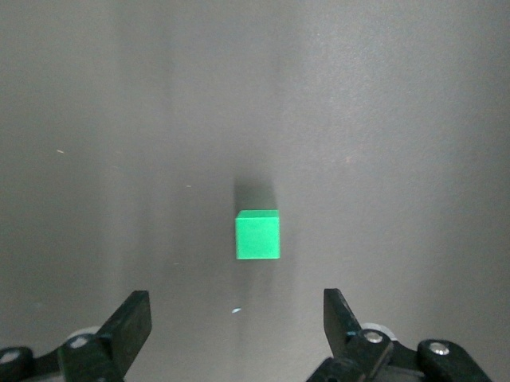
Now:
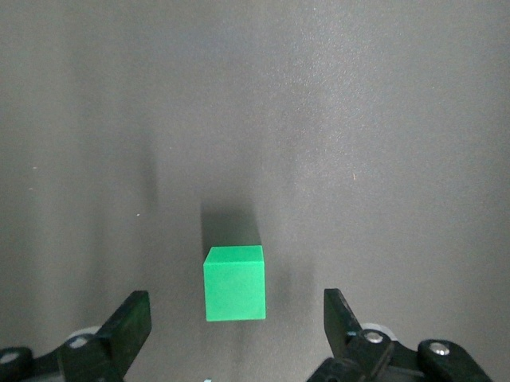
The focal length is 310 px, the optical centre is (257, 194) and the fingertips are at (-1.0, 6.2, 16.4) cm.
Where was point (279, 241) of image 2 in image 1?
[290, 207]
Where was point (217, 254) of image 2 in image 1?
[245, 214]
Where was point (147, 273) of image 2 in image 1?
[193, 230]
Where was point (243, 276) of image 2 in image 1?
[264, 228]
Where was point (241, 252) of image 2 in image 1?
[263, 213]
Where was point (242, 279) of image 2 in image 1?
[264, 230]
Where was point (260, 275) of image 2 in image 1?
[277, 228]
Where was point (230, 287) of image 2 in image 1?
[255, 235]
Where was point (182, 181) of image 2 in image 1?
[220, 162]
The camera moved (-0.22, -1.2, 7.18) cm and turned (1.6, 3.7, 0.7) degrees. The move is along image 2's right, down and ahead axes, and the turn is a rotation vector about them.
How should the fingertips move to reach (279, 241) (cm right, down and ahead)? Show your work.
Same point in image 1: (290, 207)
Lens distortion: small
Without the rotation = (290, 207) rotated by (-1.6, -3.7, -0.7) degrees = (270, 215)
Disparity in y = 215 - 241 = -26 px
Pixels from centre = 215 - 194 = 21 px
Depth = (focal length * move down - pixels from centre * move ahead) / disparity = (310 * (-1.2) - 21 * 7.18) / (-26) = (-372 - 150.78) / (-26) = -522.78 / (-26) = 20.1 cm
Right of the camera = (x - centre x) * depth / focal length = (279 - 257) * 20.1 / 310 = 1.4 cm
Down from the camera = (y - centre y) * depth / focal length = (241 - 194) * 20.1 / 310 = 3.0 cm
Offset = (right, down, depth) - fingertips = (1.4, 3.0, 20.1) - (-1.0, 6.2, 16.4) = (2.4, -3.2, 3.7) cm
Would closing now pinch that exact spot? no
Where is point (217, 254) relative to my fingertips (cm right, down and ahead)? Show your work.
Same point in image 1: (245, 214)
Lens distortion: small
Without the rotation = (245, 214) rotated by (-1.6, -3.7, -0.7) degrees = (225, 223)
Disparity in y = 223 - 254 = -31 px
Pixels from centre = 223 - 194 = 29 px
Depth = (focal length * move down - pixels from centre * move ahead) / disparity = (310 * (-1.2) - 29 * 7.18) / (-31) = (-372 - 208.22) / (-31) = -580.22 / (-31) = 18.7 cm
Right of the camera = (x - centre x) * depth / focal length = (217 - 257) * 18.7 / 310 = -2.4 cm
Down from the camera = (y - centre y) * depth / focal length = (254 - 194) * 18.7 / 310 = 3.6 cm
Offset = (right, down, depth) - fingertips = (-2.4, 3.6, 18.7) - (-1.0, 6.2, 16.4) = (-1.4, -2.6, 2.3) cm
Would closing now pinch that exact spot? no
